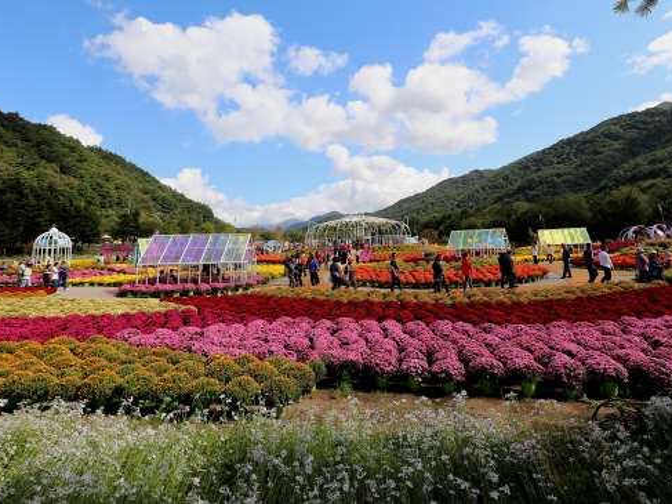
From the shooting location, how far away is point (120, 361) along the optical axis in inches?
253

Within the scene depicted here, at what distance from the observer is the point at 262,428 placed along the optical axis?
3.99 meters

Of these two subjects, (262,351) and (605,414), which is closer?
(605,414)

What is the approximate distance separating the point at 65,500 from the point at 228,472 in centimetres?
115

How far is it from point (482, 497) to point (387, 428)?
48.7 inches

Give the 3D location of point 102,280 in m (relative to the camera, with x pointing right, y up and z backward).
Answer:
(-14.17, -1.77, -22.66)

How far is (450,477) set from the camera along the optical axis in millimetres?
2602

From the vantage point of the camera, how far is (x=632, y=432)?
3.52m

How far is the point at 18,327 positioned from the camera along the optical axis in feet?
30.2

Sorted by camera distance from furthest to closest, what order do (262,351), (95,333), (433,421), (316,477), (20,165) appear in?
(20,165)
(95,333)
(262,351)
(433,421)
(316,477)

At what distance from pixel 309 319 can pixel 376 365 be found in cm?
332

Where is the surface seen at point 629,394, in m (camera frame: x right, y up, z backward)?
(4.48, -2.17, -5.41)

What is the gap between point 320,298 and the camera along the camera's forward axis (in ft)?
40.4

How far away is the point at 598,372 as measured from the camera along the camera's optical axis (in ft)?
17.3

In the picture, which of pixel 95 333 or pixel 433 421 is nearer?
pixel 433 421

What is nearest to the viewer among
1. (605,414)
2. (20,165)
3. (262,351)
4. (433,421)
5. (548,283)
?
(433,421)

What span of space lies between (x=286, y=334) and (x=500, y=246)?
1183 inches

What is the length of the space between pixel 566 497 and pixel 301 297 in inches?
432

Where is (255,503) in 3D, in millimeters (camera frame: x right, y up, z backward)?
(-573, -1814, -2649)

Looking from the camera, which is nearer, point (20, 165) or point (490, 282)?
point (490, 282)

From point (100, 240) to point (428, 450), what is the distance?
79784 millimetres

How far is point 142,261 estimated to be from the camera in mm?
18947

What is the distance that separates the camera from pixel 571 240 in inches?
1361
